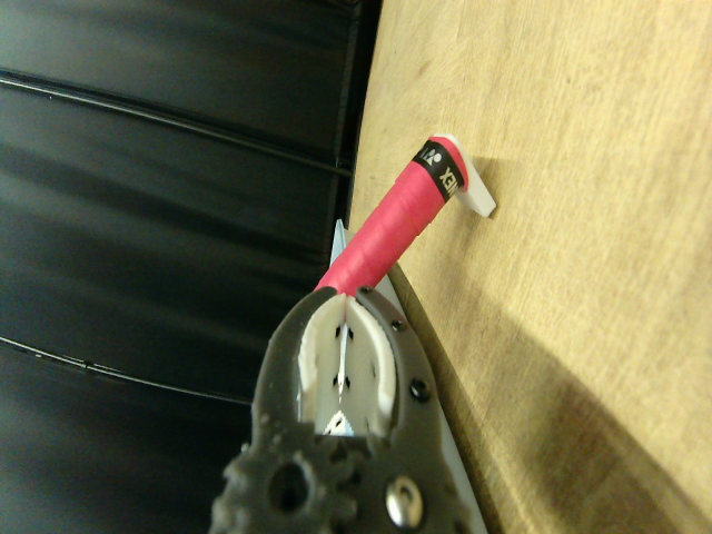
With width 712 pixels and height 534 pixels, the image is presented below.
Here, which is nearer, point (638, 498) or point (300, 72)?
point (638, 498)

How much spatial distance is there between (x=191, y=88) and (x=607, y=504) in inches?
27.15

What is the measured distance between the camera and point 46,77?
0.57 m

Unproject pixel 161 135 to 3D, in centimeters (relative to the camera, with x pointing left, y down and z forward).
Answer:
(31.9, -18.9, 59.8)

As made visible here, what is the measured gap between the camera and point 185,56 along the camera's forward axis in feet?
1.89

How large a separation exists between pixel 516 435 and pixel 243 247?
2.002 feet

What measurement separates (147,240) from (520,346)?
0.68 m

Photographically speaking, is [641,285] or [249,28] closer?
[641,285]

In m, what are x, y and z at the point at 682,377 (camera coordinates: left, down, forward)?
(-0.062, 0.025, 0.057)

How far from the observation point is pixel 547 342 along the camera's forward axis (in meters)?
0.09

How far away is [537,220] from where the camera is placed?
0.332 ft

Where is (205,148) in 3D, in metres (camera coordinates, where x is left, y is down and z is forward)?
(0.244, -0.168, 0.607)

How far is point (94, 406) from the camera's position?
675 millimetres

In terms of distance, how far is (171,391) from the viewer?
72.0 cm

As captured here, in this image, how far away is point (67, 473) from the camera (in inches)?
26.24

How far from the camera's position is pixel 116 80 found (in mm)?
577

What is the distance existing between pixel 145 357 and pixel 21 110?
0.52 m

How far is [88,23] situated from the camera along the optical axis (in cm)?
55.9

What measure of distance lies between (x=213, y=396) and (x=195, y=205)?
43.2 cm

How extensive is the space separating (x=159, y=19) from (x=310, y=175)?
0.37m

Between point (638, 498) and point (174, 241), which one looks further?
point (174, 241)
